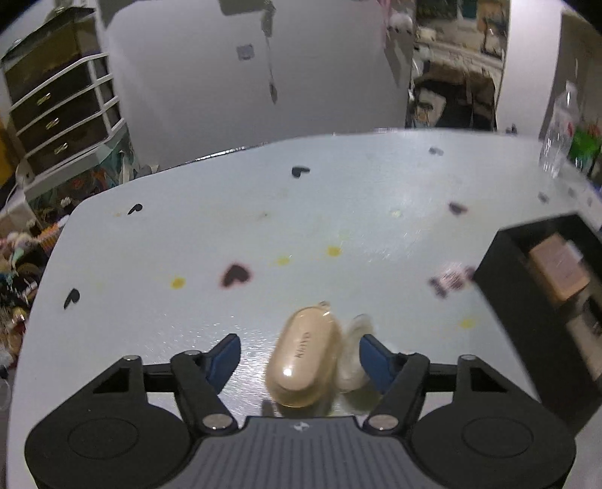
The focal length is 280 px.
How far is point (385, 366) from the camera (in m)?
0.111
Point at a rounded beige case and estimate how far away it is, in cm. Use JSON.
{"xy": [301, 364], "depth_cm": 17.2}
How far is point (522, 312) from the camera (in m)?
0.196
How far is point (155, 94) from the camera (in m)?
0.742
